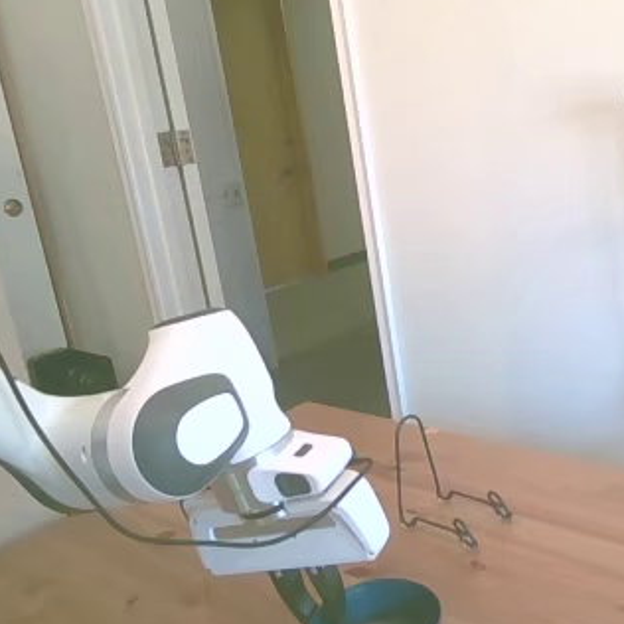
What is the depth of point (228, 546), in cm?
74.2
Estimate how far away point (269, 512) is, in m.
0.694
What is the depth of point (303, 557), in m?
0.712
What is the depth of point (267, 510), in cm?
69.6
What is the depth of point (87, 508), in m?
0.636
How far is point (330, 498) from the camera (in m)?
0.667
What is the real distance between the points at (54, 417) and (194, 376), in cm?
12.2
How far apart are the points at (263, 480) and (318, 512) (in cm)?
5.9
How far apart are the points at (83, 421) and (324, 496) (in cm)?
20.3
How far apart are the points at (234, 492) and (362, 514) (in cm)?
11.3
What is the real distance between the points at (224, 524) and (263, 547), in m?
0.045
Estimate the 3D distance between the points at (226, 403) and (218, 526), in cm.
17.8
